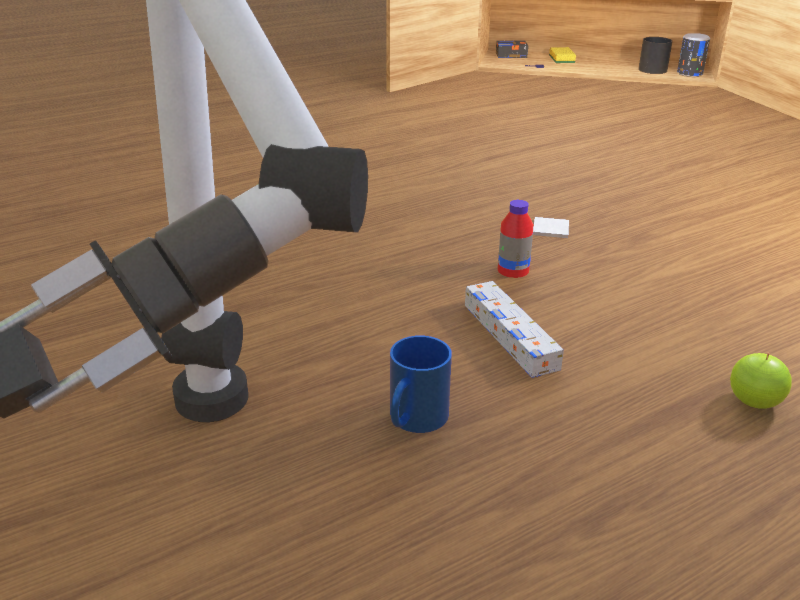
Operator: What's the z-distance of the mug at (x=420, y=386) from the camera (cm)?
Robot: 98.0
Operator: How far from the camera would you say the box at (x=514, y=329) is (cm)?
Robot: 115.7
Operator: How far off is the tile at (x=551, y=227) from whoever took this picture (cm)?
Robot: 151.0
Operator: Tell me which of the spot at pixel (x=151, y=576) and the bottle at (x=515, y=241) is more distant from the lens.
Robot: bottle at (x=515, y=241)
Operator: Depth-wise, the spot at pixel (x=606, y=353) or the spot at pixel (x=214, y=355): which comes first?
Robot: spot at pixel (x=214, y=355)
